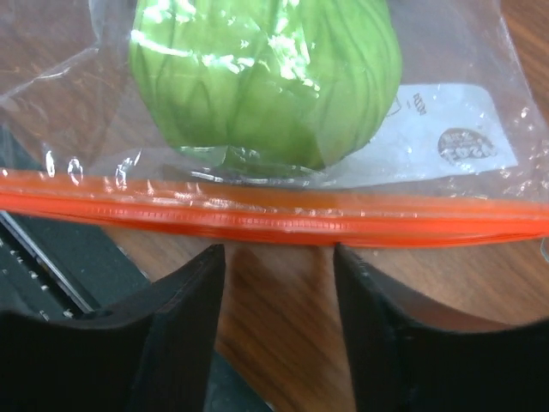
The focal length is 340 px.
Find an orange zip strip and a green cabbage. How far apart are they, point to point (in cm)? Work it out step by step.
Orange zip strip: at (274, 219), depth ~ 13.5 cm
Green cabbage: at (266, 77), depth ~ 9.5 cm
Gap across the image ~ 4.1 cm
Depth gap = 13.5 - 9.5 = 4.0 cm
Total distance = sqrt(gap across the image**2 + depth gap**2) = sqrt(4.1**2 + 4.0**2) = 5.7 cm
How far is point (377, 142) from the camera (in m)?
0.175
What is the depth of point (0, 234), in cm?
16.9
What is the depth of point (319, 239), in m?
0.150
